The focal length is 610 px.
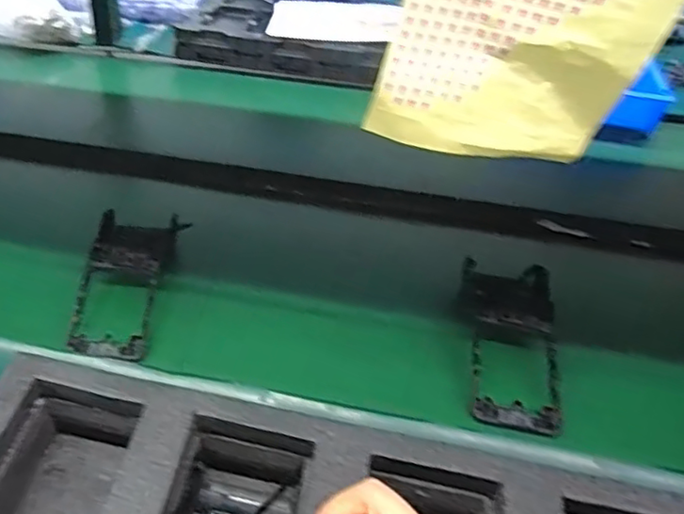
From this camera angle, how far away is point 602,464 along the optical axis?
0.50 meters

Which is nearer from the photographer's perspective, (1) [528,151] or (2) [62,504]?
(1) [528,151]

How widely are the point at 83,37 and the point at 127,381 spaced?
0.82 metres

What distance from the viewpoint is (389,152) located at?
107.7cm

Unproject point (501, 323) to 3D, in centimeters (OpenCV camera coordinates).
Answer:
(14.3, 5.9, 59.0)

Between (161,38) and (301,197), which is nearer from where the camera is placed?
(301,197)

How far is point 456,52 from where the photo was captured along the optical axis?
0.32 meters

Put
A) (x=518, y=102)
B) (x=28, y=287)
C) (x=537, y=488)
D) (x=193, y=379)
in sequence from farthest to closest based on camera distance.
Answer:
(x=28, y=287), (x=193, y=379), (x=537, y=488), (x=518, y=102)

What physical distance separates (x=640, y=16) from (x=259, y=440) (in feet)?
1.07

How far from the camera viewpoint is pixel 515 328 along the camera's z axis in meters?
0.59

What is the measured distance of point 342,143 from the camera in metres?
1.11

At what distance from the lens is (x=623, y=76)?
1.062 feet

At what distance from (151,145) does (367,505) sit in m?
0.91

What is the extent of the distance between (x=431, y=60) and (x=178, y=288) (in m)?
0.36

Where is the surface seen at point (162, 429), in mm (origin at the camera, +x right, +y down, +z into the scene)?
(-117, 112, 394)

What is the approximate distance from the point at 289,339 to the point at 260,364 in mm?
44

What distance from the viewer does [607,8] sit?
0.30 m

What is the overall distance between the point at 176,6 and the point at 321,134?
380 mm

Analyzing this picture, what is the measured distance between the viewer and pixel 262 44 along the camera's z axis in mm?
1003

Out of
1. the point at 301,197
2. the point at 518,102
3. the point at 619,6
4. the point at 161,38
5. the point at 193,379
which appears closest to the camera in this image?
the point at 619,6

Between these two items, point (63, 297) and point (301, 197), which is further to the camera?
point (301, 197)

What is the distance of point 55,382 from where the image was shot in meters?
0.41

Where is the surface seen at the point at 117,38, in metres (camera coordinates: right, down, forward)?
(-0.396, -0.386, 1.012)
